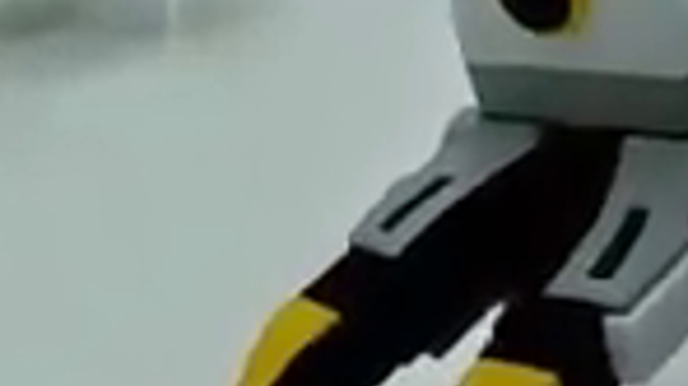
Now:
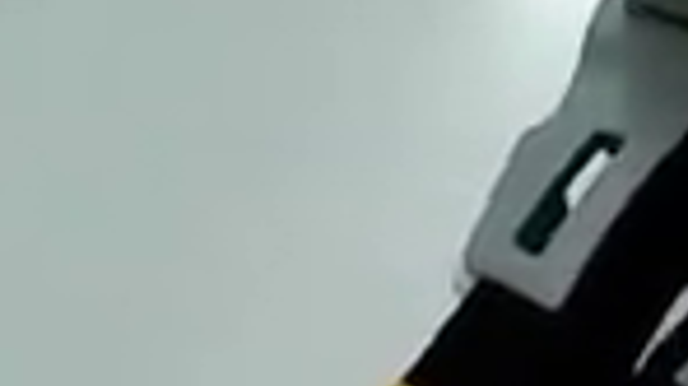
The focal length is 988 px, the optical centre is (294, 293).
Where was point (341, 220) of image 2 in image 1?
hidden
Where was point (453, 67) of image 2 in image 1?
hidden
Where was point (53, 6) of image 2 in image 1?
[90, 208]
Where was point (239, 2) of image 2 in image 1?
[231, 210]
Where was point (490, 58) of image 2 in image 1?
hidden
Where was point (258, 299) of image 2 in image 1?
out of view
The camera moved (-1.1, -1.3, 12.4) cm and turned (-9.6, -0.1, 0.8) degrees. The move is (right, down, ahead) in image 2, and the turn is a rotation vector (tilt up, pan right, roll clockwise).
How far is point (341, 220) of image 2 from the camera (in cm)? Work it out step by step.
Same point in image 1: hidden, so can't triangulate
Depth: about 25.8 cm
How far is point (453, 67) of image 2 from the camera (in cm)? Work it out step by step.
Same point in image 1: hidden, so can't triangulate
Depth: about 33.6 cm
